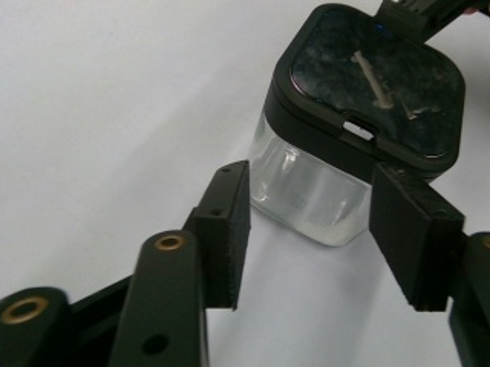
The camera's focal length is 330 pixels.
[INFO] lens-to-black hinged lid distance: 13 cm
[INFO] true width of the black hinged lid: 7 cm
